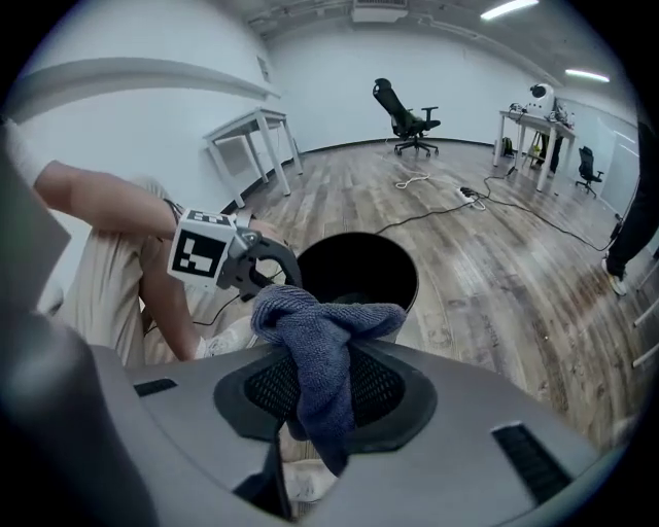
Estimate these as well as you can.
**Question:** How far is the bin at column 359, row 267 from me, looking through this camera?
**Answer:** The depth is 362 millimetres.

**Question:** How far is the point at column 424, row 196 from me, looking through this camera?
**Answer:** The depth is 869 millimetres.

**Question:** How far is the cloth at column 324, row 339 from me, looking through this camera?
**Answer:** The depth is 81 millimetres.

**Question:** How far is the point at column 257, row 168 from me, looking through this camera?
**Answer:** The depth is 1771 millimetres.

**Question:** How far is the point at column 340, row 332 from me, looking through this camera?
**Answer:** The depth is 87 millimetres.

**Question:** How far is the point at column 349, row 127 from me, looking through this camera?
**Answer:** The depth is 2523 millimetres.

